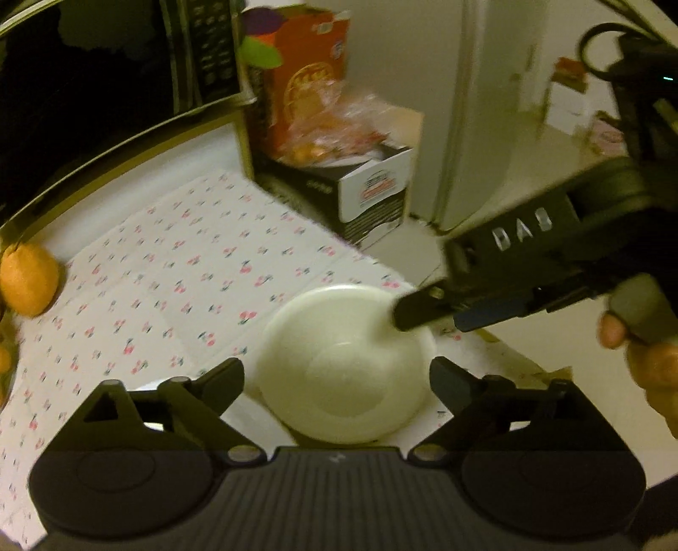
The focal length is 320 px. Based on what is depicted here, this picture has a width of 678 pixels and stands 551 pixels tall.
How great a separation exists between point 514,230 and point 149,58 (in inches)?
17.50

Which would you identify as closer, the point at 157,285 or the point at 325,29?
the point at 157,285

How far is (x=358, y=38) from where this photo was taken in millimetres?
604

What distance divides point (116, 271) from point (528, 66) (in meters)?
1.270

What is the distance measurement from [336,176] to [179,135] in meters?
0.320

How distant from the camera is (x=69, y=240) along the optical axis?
14.00 inches

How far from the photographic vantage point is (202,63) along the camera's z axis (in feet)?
1.104

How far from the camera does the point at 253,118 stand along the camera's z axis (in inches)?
27.13

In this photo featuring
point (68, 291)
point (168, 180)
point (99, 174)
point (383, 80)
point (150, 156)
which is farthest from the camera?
point (383, 80)

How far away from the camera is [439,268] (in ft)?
2.536

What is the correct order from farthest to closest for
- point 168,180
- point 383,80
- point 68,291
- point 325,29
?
point 383,80 > point 325,29 > point 168,180 > point 68,291

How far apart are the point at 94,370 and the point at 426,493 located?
1.097 ft

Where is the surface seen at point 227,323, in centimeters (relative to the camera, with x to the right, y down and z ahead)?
(-10.3, 3.4, 28.7)

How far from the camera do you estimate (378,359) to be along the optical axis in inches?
9.46

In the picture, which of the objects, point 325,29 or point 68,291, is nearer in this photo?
point 68,291

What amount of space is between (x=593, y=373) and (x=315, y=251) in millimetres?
722

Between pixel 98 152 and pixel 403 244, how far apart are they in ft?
2.390

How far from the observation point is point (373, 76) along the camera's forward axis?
2.170 ft

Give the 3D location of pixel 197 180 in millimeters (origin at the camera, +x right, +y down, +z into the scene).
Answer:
(-230, -178, 467)

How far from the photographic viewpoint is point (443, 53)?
52.0 centimetres

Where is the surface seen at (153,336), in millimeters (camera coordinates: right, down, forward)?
(-184, 49, 276)

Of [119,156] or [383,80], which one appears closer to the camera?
[119,156]

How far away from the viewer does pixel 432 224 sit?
874 millimetres
